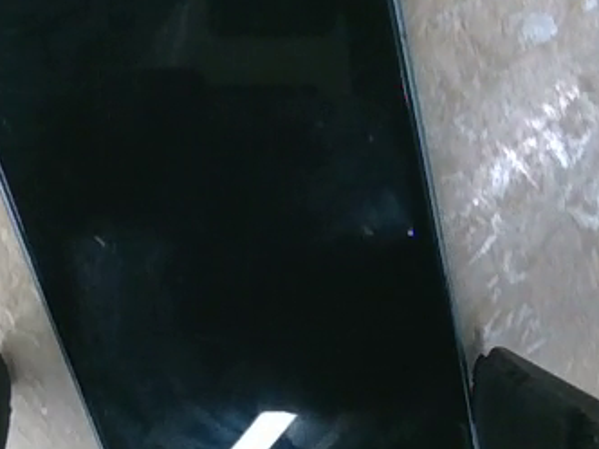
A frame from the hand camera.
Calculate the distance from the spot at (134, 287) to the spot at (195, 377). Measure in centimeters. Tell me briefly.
Best guess: 2.1 centimeters.

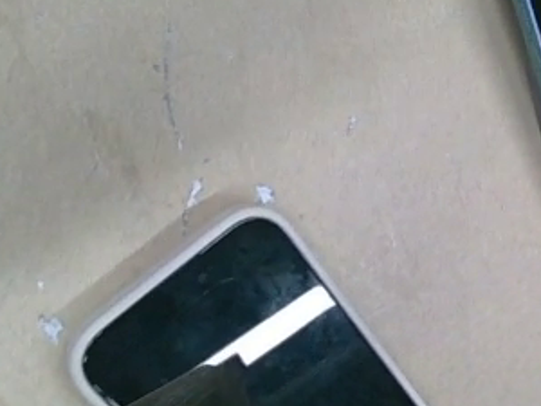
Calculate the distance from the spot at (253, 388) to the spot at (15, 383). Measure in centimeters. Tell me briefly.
Best guess: 6.4 centimeters.

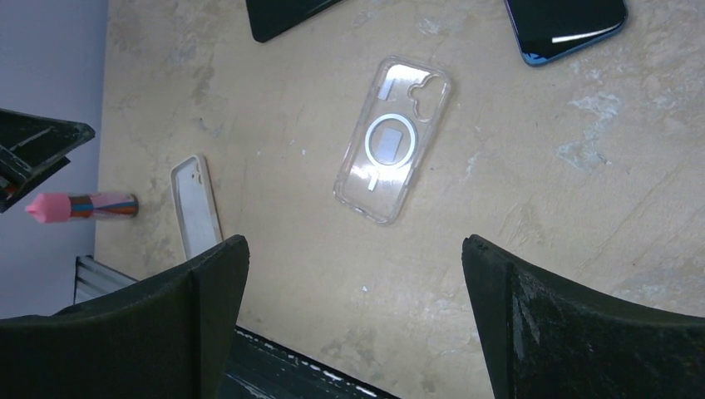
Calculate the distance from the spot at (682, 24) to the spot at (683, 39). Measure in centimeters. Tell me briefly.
Best guess: 1.0 centimeters.

